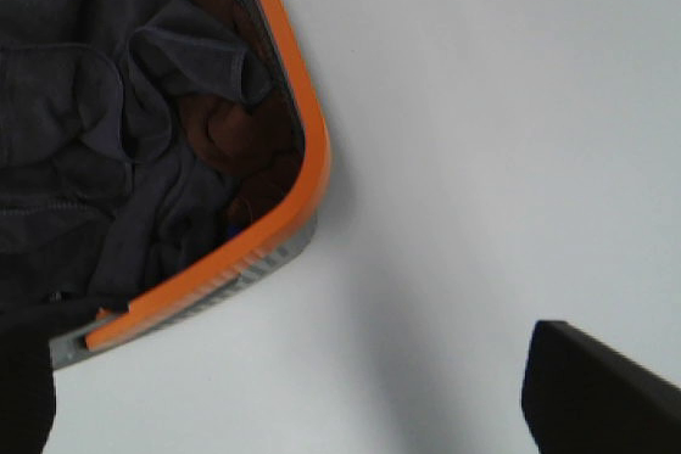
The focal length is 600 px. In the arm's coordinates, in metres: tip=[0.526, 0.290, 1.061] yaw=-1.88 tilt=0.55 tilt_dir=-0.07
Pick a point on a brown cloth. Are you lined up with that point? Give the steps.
Brown cloth: at (244, 139)
Where the gripper would land: (342, 326)
Gap right in the picture ≈ -0.056 m
Gap up in the picture ≈ 0.115 m
Picture right, in the arm's axes = (cos(yaw), sin(yaw)) = (cos(-1.88), sin(-1.88)) = (-0.304, -0.953)
Picture up, in the arm's axes = (-sin(yaw), cos(yaw)) = (0.953, -0.304)
Move = gap right × picture right + gap up × picture up = -0.056 × (-0.304, -0.953) + 0.115 × (0.953, -0.304) = (0.127, 0.018) m
Target = tip + move = (0.526, 0.290) + (0.127, 0.018) = (0.653, 0.308) m
Length of the move = √(0.127² + 0.018²) = 0.128 m
Lined up (within 0.02 m)? 0.128 ≥ 0.02, so no
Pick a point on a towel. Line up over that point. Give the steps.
Towel: at (61, 102)
Where the gripper would land: (342, 326)
Gap right in the picture ≈ -0.176 m
Gap up in the picture ≈ 0.142 m
Picture right, in the arm's axes = (cos(yaw), sin(yaw)) = (cos(-1.88), sin(-1.88)) = (-0.304, -0.953)
Picture up, in the arm's axes = (-sin(yaw), cos(yaw)) = (0.953, -0.304)
Move = gap right × picture right + gap up × picture up = -0.176 × (-0.304, -0.953) + 0.142 × (0.953, -0.304) = (0.189, 0.125) m
Target = tip + move = (0.526, 0.290) + (0.189, 0.125) = (0.715, 0.415) m
Length of the move = √(0.189² + 0.125²) = 0.227 m
Lined up before the move (within 0.02 m)? 0.227 ≥ 0.02, so no
